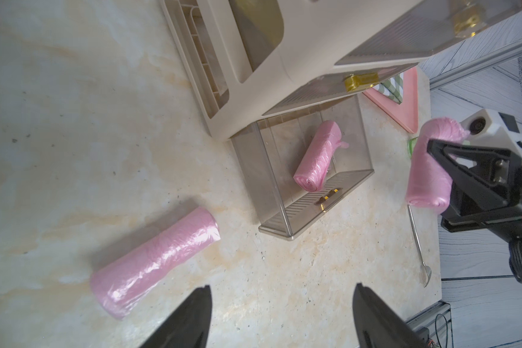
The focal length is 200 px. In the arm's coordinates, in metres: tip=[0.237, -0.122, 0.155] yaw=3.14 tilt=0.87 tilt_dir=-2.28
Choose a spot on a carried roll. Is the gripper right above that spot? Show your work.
Carried roll: pixel (430, 169)
Spot straight below the gripper: (199, 253)
Offset right in the picture ≈ 0.185 m
Offset up in the picture ≈ 0.075 m
Picture right, in the arm's axes = (cos(yaw), sin(yaw)) = (cos(3.14), sin(3.14)) = (-1.000, 0.002)
Picture up, in the arm's axes = (-sin(yaw), cos(yaw)) = (-0.002, -1.000)
Move = offset right × picture right + offset up × picture up = 0.185 × (-1.000, 0.002) + 0.075 × (-0.002, -1.000) = (-0.185, -0.075) m
New position = tip + move = (0.237, -0.122) + (-0.185, -0.075) = (0.052, -0.197) m
Length of the move = √((-0.185)² + (-0.075)²) = 0.200 m
Lined up (within 0.02 m)? 0.200 ≥ 0.02, so no
